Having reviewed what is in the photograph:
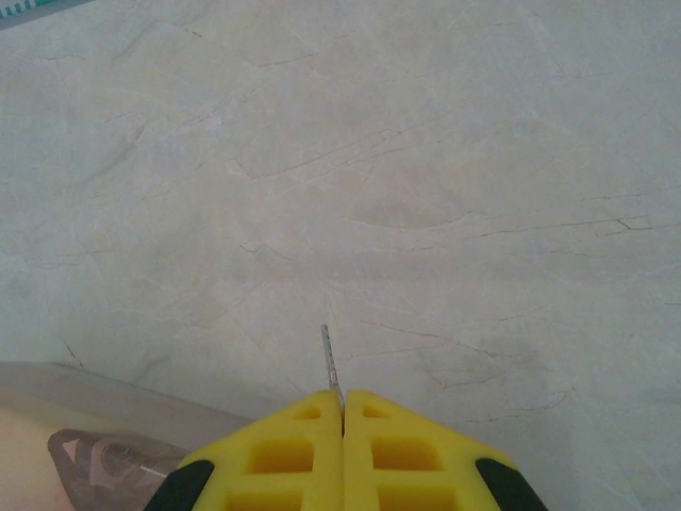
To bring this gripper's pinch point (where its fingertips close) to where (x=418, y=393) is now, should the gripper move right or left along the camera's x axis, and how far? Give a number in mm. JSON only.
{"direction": "right", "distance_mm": 31}

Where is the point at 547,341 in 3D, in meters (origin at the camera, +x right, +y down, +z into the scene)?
(0.078, 0.031, 0.153)

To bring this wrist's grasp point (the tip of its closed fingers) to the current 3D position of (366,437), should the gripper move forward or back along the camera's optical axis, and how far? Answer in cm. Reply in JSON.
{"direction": "back", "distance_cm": 2.2}

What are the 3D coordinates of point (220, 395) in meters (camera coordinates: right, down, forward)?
(-0.053, 0.065, 0.194)

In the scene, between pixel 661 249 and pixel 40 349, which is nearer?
pixel 661 249

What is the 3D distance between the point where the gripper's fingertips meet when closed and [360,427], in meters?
0.02

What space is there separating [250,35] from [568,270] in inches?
8.33

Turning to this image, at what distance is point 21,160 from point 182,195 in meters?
0.15

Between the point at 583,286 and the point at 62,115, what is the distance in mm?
333

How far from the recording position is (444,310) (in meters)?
0.17

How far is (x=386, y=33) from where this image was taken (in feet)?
0.69

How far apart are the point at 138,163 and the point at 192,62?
7.1 cm

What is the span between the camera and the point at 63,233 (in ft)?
0.85

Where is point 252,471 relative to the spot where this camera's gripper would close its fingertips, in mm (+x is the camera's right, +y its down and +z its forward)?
(-15, 0, -25)

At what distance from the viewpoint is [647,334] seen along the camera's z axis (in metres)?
0.14

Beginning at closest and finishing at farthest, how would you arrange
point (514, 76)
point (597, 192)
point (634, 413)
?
point (634, 413), point (597, 192), point (514, 76)

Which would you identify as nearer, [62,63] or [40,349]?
[40,349]

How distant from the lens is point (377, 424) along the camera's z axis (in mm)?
75

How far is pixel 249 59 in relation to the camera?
0.786 ft

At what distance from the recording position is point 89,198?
0.849ft

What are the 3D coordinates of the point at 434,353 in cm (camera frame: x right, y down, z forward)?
(3.9, 3.9, 16.6)

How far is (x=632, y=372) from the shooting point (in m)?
0.14

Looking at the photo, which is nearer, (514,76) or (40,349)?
(514,76)

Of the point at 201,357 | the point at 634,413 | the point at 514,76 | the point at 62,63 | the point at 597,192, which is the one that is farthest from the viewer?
the point at 62,63

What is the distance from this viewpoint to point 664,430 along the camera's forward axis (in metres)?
0.14

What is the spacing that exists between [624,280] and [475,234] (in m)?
0.06

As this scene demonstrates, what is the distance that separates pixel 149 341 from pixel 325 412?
0.546ft
